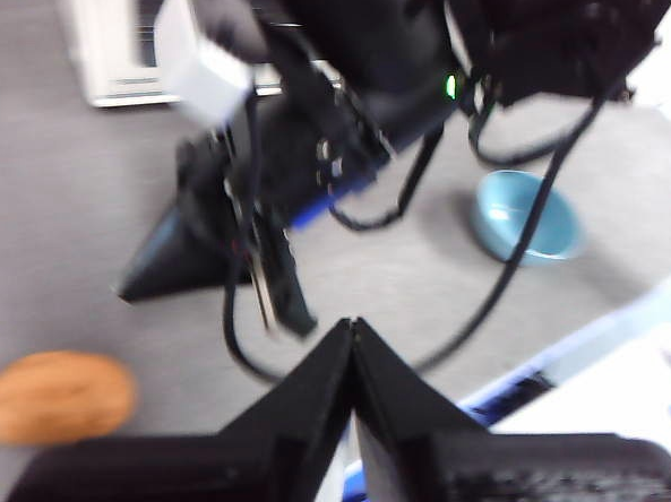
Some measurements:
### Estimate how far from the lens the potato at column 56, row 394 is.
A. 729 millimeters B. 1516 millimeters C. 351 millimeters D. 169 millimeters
C

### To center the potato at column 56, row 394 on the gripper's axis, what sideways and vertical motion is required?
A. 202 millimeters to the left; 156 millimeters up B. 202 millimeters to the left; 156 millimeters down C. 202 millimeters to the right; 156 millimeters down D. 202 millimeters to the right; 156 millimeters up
B

